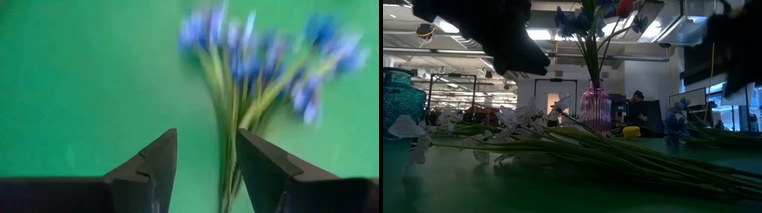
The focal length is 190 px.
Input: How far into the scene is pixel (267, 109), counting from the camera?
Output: ~0.195 meters.
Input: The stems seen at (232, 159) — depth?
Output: ~0.188 meters.
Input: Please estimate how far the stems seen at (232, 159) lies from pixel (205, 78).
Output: ~0.087 meters.
